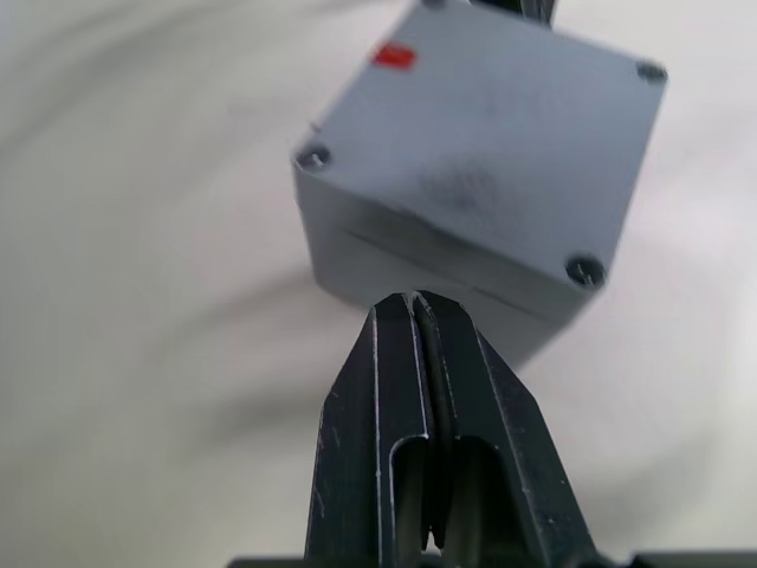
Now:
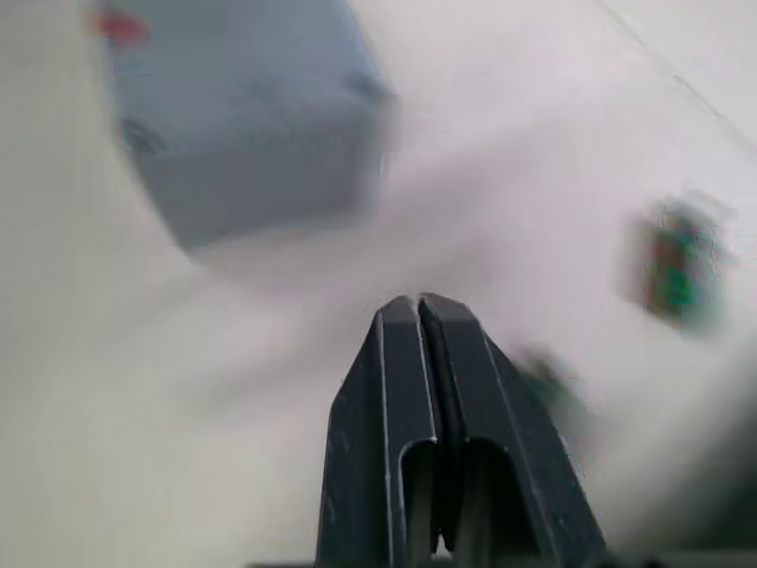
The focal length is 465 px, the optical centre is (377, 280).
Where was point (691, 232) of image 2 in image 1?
out of view
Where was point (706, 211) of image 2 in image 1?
out of view
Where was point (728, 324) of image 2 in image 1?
out of view
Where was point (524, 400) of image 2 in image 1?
on the gripper
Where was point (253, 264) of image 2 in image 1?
hidden
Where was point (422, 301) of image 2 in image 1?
on the gripper
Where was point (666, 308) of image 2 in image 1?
out of view
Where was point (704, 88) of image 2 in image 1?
out of view
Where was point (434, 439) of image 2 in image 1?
on the gripper
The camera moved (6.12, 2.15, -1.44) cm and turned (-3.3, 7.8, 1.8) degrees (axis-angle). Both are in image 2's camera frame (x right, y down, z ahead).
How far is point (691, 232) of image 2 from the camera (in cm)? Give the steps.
In image 1: out of view, so can't triangulate
Depth ~ 18.5 cm
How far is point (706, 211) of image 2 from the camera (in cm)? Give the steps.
In image 1: out of view, so can't triangulate
Depth ~ 19.0 cm
